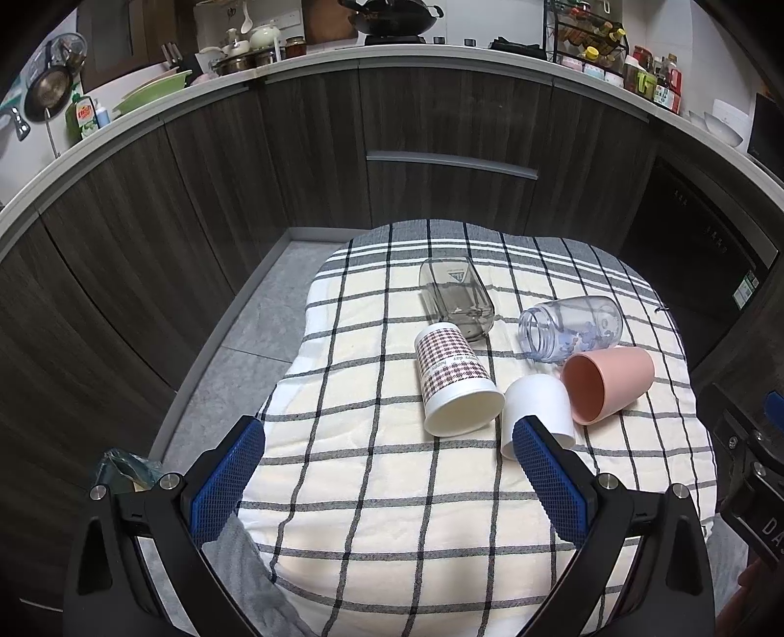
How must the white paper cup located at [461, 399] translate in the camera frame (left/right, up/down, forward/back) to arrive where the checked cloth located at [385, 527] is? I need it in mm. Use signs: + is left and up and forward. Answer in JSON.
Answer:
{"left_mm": 59, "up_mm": -113, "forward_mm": -8}
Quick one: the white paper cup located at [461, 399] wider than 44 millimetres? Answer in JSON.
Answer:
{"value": true}
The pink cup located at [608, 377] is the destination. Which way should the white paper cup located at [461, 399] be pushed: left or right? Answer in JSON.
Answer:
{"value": "right"}
